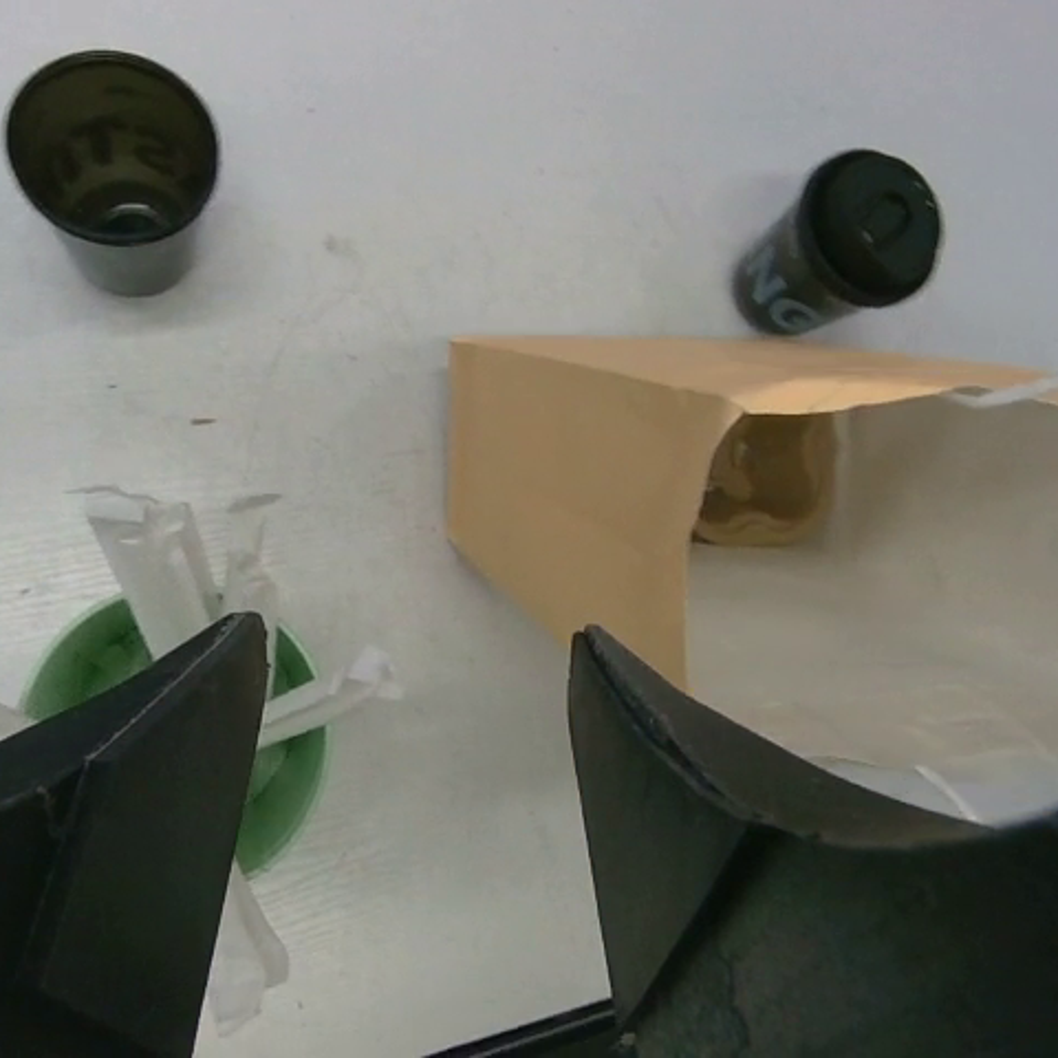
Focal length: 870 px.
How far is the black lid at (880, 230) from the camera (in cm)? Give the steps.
Physical size: about 8.4 cm
Edges: (835, 156), (916, 288)
Size in pixels = sqrt((916 - 835)^2 + (288 - 156)^2) = 155 px
Depth = focal length * physical size / size in pixels = 870 * 8.4 / 155 = 47.1 cm
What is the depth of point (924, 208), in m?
0.47
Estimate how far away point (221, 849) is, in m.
0.12
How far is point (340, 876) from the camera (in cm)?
44.5
